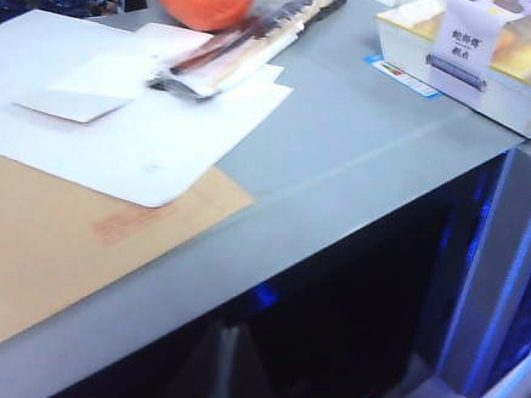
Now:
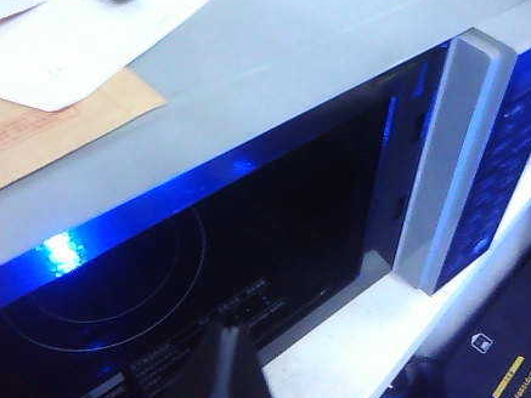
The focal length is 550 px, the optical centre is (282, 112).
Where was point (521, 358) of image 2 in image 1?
out of view
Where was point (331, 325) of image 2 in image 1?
out of view
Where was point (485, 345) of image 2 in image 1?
out of view
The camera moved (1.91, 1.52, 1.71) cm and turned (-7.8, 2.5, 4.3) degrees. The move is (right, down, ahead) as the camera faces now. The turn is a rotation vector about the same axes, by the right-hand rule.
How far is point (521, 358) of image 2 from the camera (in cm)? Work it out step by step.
In image 1: out of view, so can't triangulate
Depth by eye: about 66.9 cm
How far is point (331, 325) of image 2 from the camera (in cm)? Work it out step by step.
In image 1: out of view, so can't triangulate
Depth by eye: about 42.2 cm
